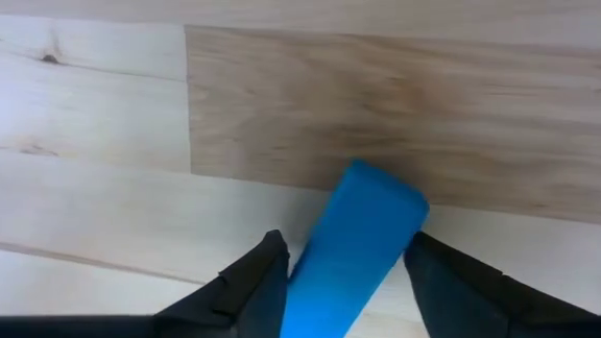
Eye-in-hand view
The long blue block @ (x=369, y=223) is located 1.0in from the end effector's fingertips.
